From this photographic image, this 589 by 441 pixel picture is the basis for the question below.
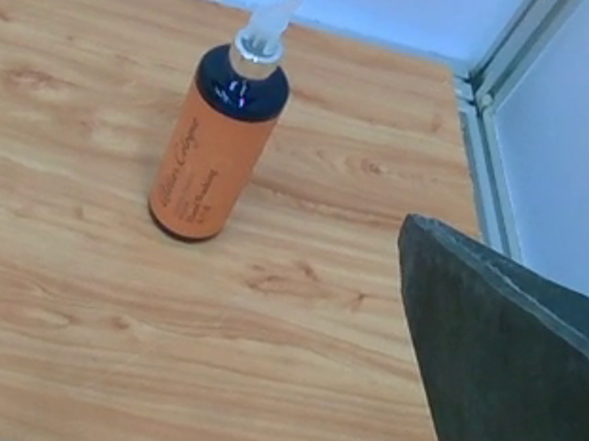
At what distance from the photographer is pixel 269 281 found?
558mm

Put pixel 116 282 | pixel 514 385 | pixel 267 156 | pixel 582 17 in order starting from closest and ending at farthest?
1. pixel 514 385
2. pixel 116 282
3. pixel 267 156
4. pixel 582 17

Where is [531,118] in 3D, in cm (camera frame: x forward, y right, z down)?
(73.3, 20.0, -9.0)

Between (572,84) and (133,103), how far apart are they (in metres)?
0.356

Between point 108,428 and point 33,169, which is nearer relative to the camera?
point 108,428

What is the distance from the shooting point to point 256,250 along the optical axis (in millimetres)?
567

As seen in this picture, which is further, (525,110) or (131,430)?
(525,110)

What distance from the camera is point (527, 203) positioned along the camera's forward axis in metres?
0.711

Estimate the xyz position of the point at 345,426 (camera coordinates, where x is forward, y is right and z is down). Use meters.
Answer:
(0.517, 0.028, 0.124)

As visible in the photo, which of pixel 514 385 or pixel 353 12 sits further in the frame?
pixel 353 12

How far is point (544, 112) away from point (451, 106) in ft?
0.247

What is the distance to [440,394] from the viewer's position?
0.135m

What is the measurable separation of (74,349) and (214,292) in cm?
10.2

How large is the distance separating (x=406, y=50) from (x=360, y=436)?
403 millimetres

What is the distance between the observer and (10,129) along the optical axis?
21.59 inches

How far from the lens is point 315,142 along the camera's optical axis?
650mm

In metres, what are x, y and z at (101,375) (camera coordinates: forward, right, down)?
(0.474, -0.114, 0.090)

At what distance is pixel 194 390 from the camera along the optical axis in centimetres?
49.1

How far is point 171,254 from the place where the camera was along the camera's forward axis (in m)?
0.540

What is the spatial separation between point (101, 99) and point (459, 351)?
1.676 ft

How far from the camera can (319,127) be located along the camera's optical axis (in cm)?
66.3

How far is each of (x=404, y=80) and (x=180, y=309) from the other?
1.091 ft

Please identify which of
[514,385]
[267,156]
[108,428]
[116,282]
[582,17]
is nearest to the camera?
[514,385]
